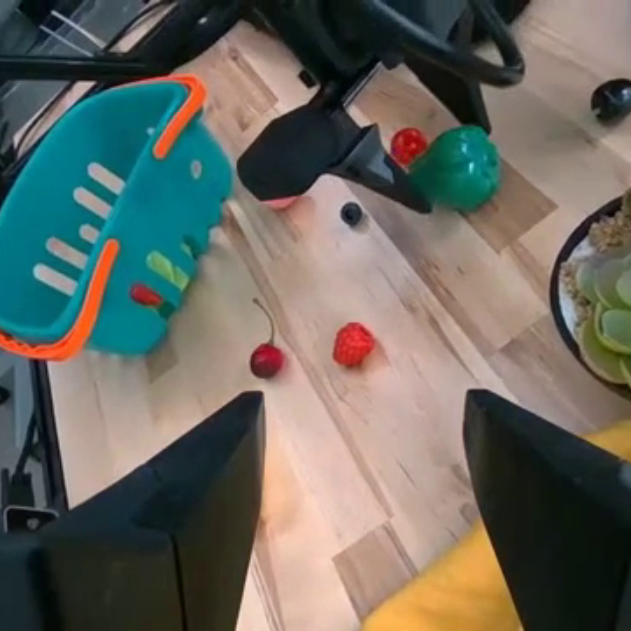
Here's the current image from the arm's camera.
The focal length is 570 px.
Question: If the robot exchanged the positions of the green toy pepper at (456, 172) and the red toy strawberry at (354, 342), would the red toy strawberry at (354, 342) appear on the left or right of the green toy pepper at (456, 172)?
Answer: Right.

Question: If a tool sweeps the red toy strawberry at (354, 342) rightward in the camera image, does the red toy strawberry at (354, 342) get closer to the green toy pepper at (456, 172)?
Answer: Yes.

Question: A scan reads the image's pixels row by row starting from the top. Which does it reach first, the red toy strawberry at (354, 342) or the green toy pepper at (456, 172)?
Answer: The green toy pepper.

